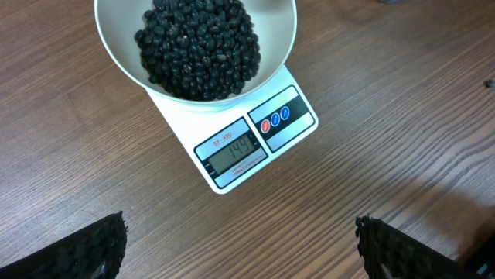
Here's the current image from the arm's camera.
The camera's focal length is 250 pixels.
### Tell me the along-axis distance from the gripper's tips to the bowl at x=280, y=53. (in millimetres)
About 174 mm.

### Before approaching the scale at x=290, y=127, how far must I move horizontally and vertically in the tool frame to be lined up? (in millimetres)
You'd move 50 mm right and 46 mm down.

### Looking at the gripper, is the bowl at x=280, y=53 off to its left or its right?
right

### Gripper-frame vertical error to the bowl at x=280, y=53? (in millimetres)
The gripper should go 42 mm up.

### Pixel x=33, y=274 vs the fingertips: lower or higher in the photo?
Pixel x=33, y=274 is lower in the photo.

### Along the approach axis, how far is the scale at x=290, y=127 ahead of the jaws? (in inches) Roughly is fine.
Around 8 in forward.

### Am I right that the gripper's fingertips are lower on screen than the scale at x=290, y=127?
Yes.

